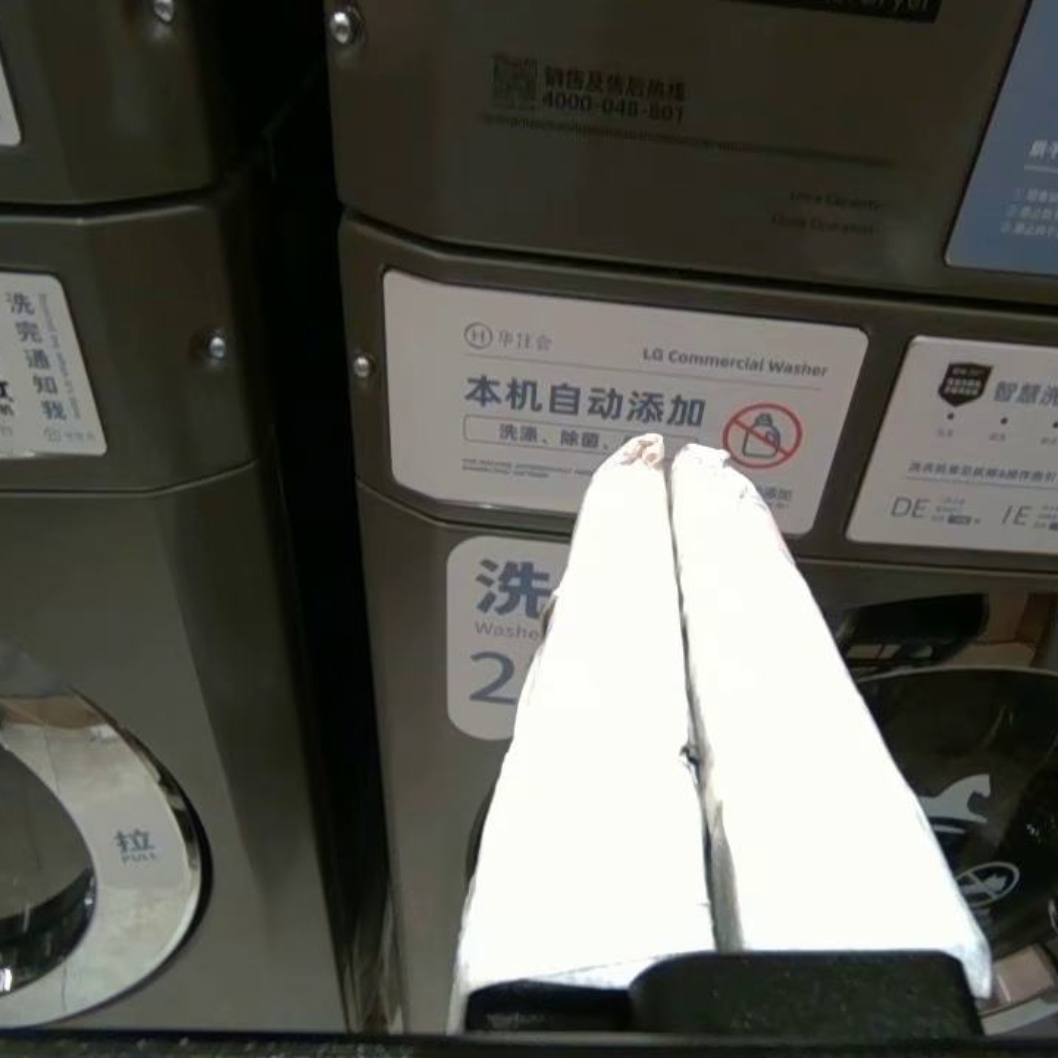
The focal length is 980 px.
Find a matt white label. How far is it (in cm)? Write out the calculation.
Location: (535, 379)
Endpoints: (388, 383), (838, 437)
Span in the image = √((838 - 388)² + (437 - 383)²) = 453 px
True span ≈ 19.1 cm
Distance from the camera = focal length · true span / span in the image = 980 · 19.1 / 453 = 41.3 cm
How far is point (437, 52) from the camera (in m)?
0.32
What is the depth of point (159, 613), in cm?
49.7
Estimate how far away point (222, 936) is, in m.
0.71
